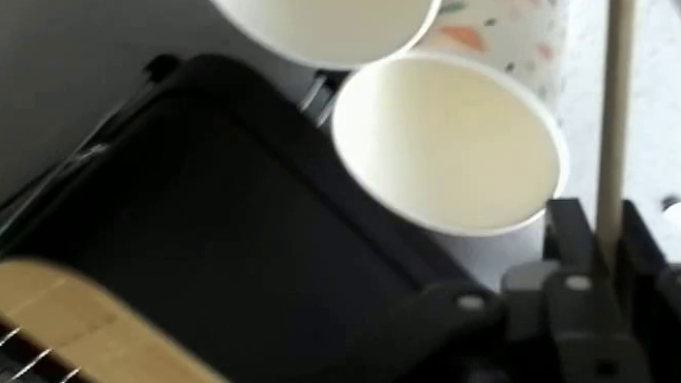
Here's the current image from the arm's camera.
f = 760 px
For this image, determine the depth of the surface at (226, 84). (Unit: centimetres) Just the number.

35.4

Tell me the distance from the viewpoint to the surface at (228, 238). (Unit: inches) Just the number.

12.7

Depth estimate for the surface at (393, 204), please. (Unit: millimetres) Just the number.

309

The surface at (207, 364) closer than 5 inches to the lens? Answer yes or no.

No.

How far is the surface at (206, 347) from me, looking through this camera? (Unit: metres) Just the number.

0.296

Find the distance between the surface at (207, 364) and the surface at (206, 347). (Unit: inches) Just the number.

0.3

